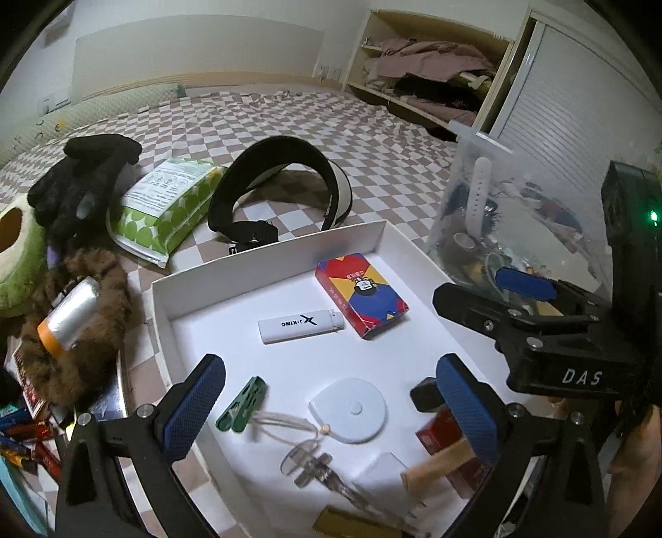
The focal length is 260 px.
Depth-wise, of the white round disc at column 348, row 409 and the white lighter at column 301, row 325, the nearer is the white round disc.
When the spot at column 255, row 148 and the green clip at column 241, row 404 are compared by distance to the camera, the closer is the green clip at column 241, row 404.
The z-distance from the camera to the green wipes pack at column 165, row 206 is 0.23 meters.
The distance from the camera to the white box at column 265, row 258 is 0.23 meters.
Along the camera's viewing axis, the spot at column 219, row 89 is 0.75 meters out.
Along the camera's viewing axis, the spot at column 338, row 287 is 0.25 meters out.
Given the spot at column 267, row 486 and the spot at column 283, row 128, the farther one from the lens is the spot at column 283, row 128.
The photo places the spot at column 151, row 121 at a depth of 0.50 meters.
